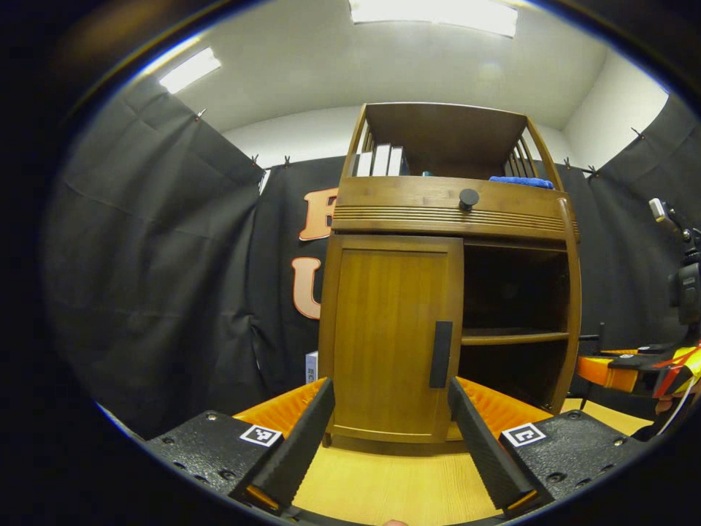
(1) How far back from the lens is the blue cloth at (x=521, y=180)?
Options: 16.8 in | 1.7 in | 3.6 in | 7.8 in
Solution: 16.8 in
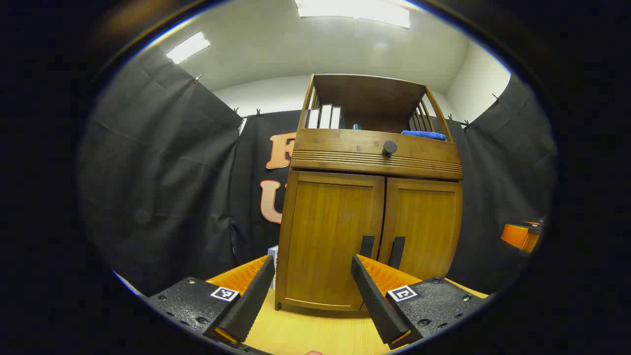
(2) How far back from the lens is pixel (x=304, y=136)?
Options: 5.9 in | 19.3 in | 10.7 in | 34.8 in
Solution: 19.3 in
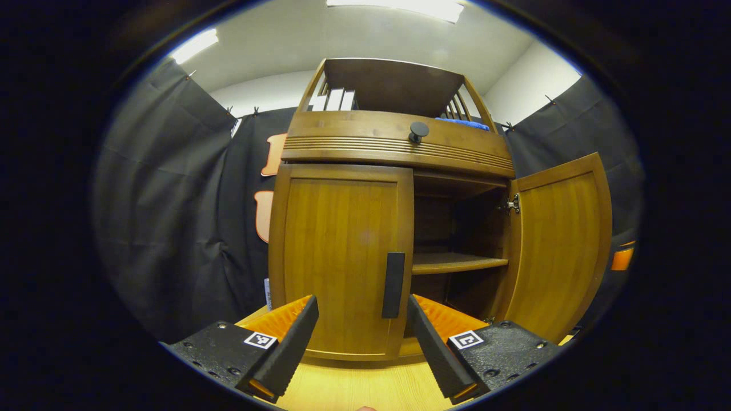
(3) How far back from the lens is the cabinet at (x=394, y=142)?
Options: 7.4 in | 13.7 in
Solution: 13.7 in
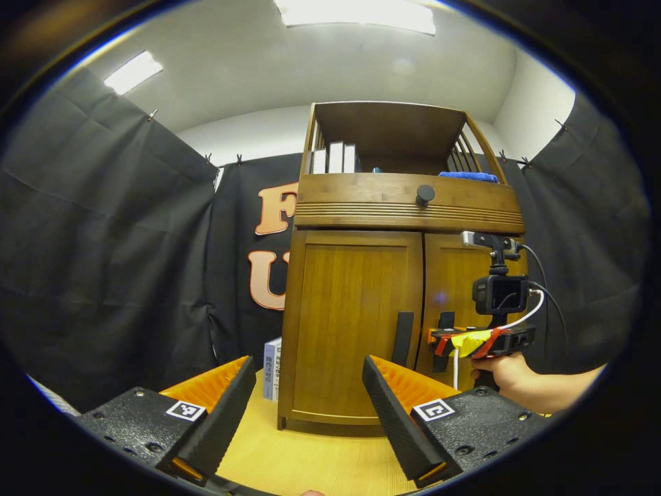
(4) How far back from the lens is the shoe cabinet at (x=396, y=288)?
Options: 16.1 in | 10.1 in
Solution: 16.1 in
